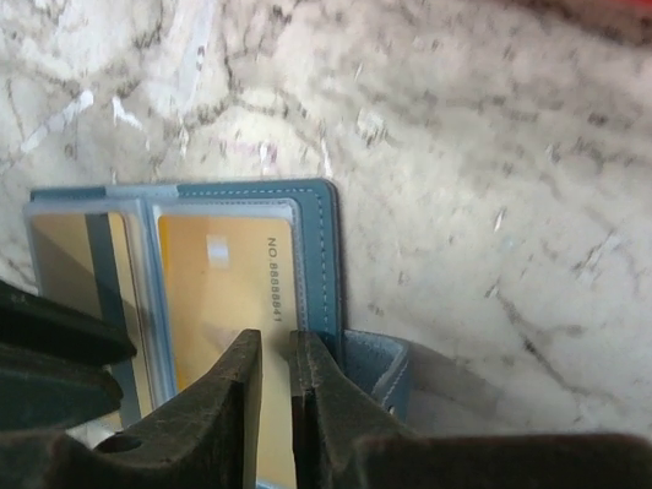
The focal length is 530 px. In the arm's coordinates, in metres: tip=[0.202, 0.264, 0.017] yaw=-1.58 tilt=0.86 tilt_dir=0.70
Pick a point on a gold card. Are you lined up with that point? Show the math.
Gold card: at (228, 265)
Going straight down, the gripper lands at: (300, 329)
Gap right in the image ≈ -0.023 m
Gap up in the image ≈ 0.018 m
Image right, in the arm's axes = (cos(yaw), sin(yaw)) = (cos(-1.58), sin(-1.58)) = (-0.009, -1.000)
Image up, in the arm's axes = (-sin(yaw), cos(yaw)) = (1.000, -0.009)
Move = gap right × image right + gap up × image up = -0.023 × (-0.009, -1.000) + 0.018 × (1.000, -0.009) = (0.018, 0.023) m
New position = tip + move = (0.202, 0.264) + (0.018, 0.023) = (0.220, 0.287) m
Length of the move = √(0.018² + 0.023²) = 0.029 m
Lined up (within 0.02 m)? 0.029 ≥ 0.02, so no
